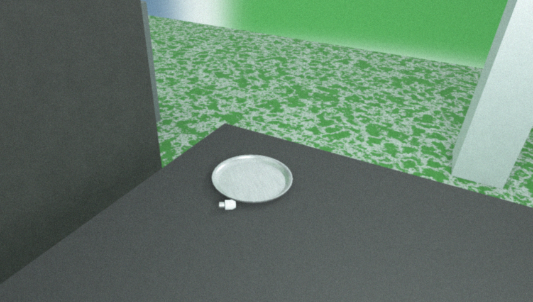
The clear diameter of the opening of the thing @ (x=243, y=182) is 184 mm.
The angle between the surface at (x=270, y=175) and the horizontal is 0°.
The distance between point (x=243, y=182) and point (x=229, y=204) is 99 mm.
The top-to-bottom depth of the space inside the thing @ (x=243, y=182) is 12 mm.
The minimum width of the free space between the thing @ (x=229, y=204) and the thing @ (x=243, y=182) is 5 mm.
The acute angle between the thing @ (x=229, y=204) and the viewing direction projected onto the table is 81°.
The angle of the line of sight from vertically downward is 59°.
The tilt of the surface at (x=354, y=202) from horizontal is 0°.
